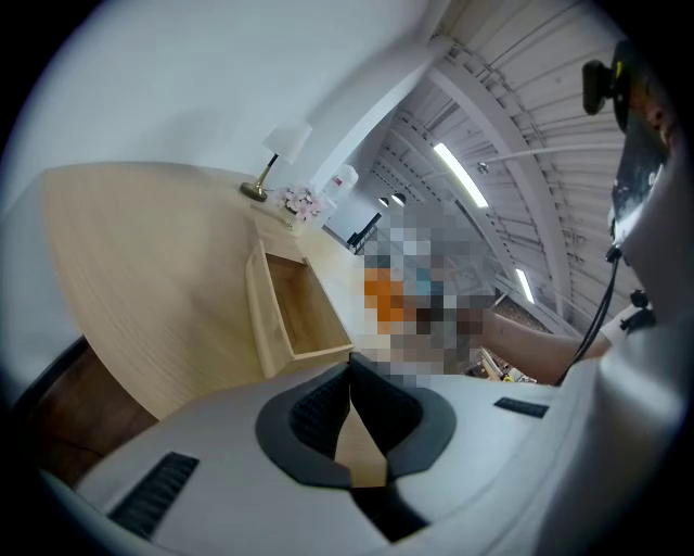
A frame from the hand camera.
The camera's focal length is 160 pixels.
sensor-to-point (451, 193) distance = 330.1cm
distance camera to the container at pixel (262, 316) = 20.7cm
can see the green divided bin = NO
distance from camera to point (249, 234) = 40.9cm
